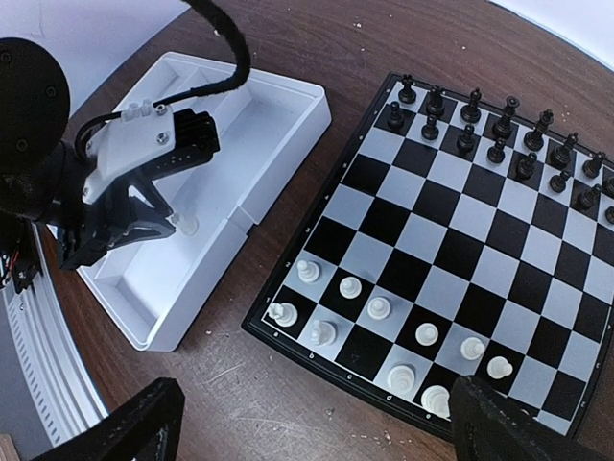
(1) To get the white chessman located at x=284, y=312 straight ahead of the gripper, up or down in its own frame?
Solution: It's down in the gripper's frame.
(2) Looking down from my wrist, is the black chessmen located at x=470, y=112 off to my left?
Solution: no
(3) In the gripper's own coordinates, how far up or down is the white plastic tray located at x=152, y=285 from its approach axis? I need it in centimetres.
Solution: Go 8.1 centimetres down.
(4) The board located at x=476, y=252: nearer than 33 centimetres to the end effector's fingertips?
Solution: yes
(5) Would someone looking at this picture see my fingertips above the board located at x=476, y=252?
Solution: No.
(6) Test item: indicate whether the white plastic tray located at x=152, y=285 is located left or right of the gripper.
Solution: Left, as far as I can tell.
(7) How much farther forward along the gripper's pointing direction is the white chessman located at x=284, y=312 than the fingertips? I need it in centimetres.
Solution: Around 12.2 centimetres to go.
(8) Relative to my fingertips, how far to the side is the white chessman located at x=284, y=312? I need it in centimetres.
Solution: Looks like 2.2 centimetres to the left.
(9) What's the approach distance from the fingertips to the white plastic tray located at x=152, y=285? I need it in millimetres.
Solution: 180 millimetres forward.
